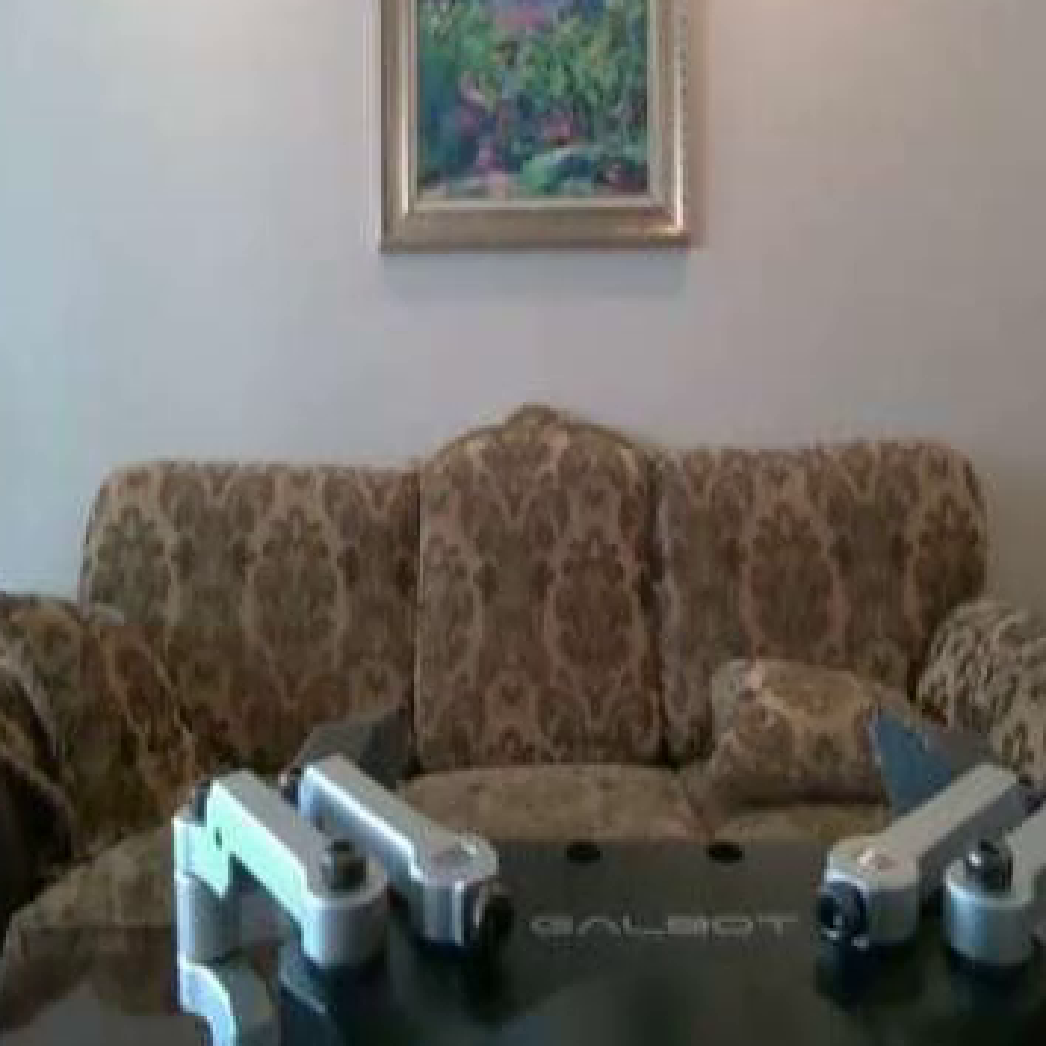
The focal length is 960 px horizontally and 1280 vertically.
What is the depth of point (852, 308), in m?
2.513
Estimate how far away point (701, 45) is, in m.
2.535
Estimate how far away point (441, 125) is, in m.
2.496
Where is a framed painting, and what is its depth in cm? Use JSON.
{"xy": [533, 81], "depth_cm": 250.8}
